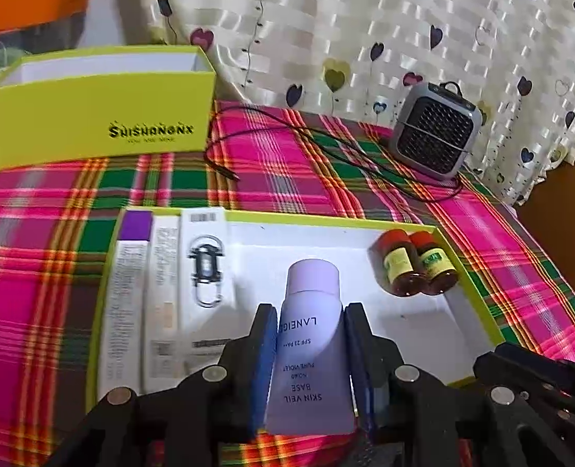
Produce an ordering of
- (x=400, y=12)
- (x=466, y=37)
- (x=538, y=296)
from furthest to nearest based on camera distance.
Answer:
1. (x=466, y=37)
2. (x=400, y=12)
3. (x=538, y=296)

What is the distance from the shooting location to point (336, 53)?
588mm

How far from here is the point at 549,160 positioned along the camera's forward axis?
80.0 cm

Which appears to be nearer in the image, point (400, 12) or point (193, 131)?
point (193, 131)

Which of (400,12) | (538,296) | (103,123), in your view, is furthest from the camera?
(400,12)

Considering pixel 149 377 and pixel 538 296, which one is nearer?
pixel 149 377

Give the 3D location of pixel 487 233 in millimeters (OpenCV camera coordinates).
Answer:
(277, 1, 381)

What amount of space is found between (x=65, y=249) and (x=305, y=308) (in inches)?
8.24

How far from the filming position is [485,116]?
0.757 metres

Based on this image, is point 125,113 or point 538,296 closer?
point 125,113

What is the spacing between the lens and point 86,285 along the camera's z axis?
0.646 ft

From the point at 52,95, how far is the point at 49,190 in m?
0.094

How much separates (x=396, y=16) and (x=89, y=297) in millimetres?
689

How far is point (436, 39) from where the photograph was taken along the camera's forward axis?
1.945ft

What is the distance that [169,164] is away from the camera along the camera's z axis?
0.322 metres

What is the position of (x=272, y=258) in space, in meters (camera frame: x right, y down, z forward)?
(-0.012, 0.020, 0.255)

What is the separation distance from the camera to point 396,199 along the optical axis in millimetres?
375

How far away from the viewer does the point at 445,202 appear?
1.357ft

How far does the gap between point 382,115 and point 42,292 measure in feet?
2.513

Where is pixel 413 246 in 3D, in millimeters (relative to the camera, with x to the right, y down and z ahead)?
(110, 11, 263)

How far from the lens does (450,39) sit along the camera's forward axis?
0.601 m

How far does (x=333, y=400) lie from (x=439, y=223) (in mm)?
330

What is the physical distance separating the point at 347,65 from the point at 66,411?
0.709 meters
